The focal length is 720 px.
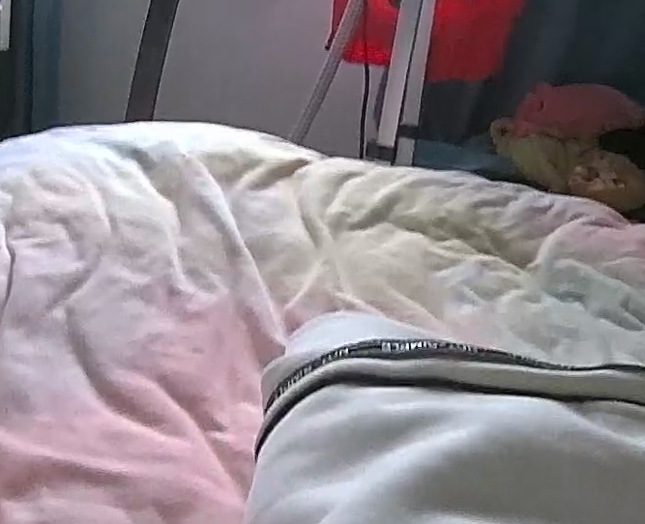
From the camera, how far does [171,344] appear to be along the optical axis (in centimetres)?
41.0

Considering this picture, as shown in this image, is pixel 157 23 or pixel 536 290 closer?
pixel 536 290

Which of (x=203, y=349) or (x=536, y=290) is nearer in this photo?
(x=203, y=349)

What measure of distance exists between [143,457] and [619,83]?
5.210 feet

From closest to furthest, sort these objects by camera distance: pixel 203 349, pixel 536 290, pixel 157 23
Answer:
pixel 203 349 < pixel 536 290 < pixel 157 23

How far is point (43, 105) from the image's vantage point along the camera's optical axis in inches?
74.56

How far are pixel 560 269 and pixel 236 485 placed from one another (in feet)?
1.148

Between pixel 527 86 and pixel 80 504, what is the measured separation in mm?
1549

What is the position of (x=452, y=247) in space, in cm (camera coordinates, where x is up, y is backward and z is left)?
(1.3, -57.7, -10.3)

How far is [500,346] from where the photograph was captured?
458mm

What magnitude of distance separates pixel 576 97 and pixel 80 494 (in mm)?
1409

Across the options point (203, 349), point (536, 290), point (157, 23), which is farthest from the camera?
point (157, 23)

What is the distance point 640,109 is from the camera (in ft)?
4.753

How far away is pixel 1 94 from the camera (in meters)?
1.815

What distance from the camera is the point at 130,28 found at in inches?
74.38

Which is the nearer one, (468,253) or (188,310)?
(188,310)

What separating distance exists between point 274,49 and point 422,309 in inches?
55.58

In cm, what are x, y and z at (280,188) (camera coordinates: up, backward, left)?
(6.4, -62.3, 3.6)

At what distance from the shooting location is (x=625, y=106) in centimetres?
144.4

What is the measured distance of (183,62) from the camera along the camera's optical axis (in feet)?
6.009

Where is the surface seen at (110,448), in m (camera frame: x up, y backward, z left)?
(-0.084, -0.325, 0.102)

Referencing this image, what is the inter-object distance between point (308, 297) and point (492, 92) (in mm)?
1247

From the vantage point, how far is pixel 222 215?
0.547 m
